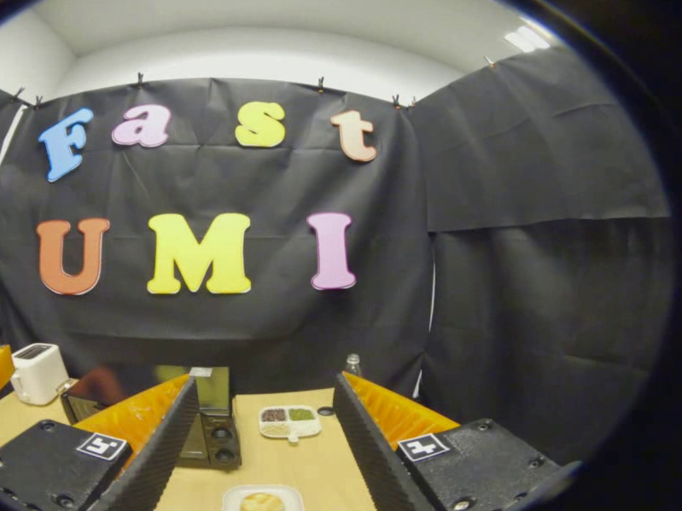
In three-dimensional space, how far apart are the surface at (268, 457) and the white divided dish seen at (289, 421) in cm? Roughly is fine.
Answer:
15 centimeters
Which is farther from the spot the photo was taken from, the surface at (456, 264) or the white divided dish seen at (289, 421)?
Answer:
The surface at (456, 264)
When you look at this photo, can you tell me which of the two, the surface at (268, 457) or the surface at (479, 332), is positioned farther away from the camera that took it?
Answer:
The surface at (479, 332)
I want to know how far the surface at (343, 252) is from the camera. Report lengths in cm. Roughly is fine.
Answer:
99 centimeters
Determine whether the surface at (224, 320) or the surface at (427, 308) is closer to the camera.
Answer:
The surface at (224, 320)
What is the distance between the camera and the surface at (408, 380) in cm? Roughly is fine.
Answer:
106 centimeters
Between the surface at (343, 252) and the surface at (408, 380), how far is it in cm? Roughly is fine.
Answer:
69 centimeters
